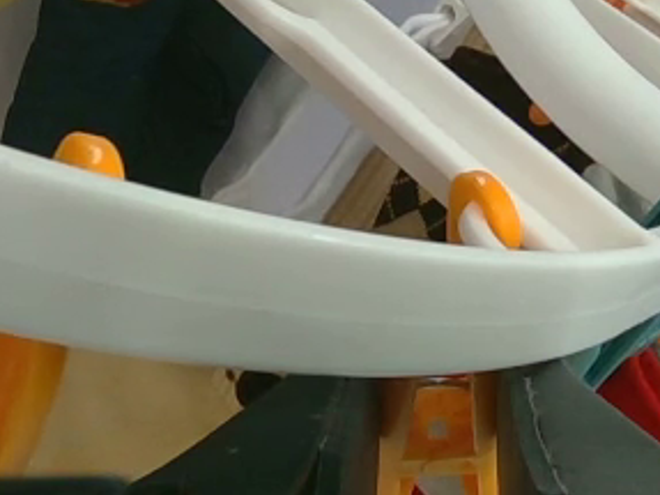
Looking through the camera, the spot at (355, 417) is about 0.109 m away.
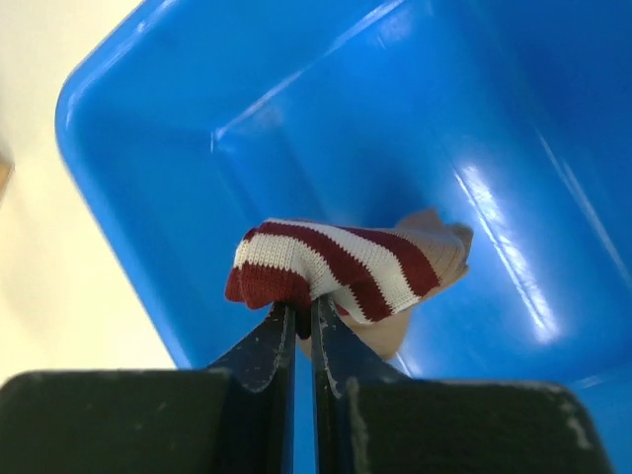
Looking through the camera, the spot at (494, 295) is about 0.295 m away.
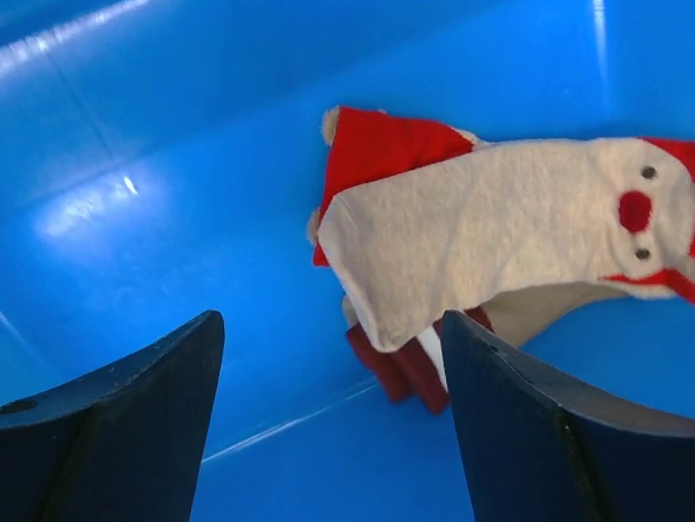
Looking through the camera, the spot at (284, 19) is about 0.195 m away.
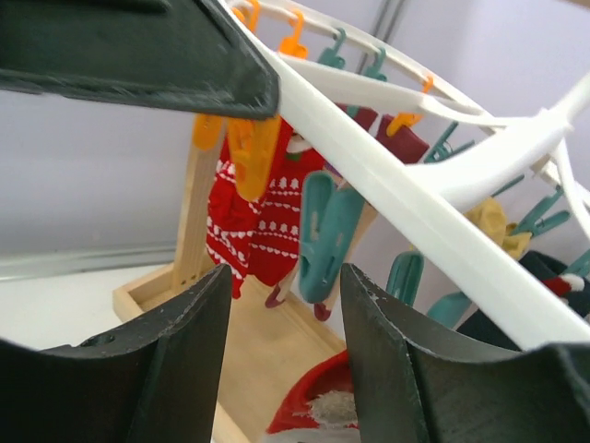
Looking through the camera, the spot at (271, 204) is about 0.415 m away.
